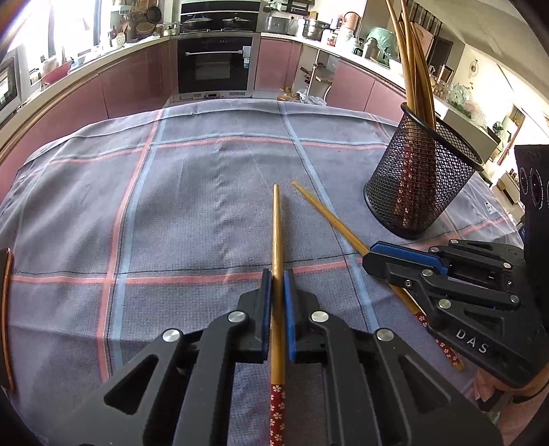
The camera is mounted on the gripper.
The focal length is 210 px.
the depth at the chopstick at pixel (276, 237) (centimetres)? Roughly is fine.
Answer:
14 cm or so.
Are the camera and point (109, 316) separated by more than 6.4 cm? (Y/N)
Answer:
Y
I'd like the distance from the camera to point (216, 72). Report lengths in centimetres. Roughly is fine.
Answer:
Around 174 cm.
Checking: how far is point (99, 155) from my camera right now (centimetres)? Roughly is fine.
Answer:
Estimated at 18 cm.
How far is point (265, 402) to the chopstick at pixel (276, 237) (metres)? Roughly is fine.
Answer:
About 0.10 m, straight-line.
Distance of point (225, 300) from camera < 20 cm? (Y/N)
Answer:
Y
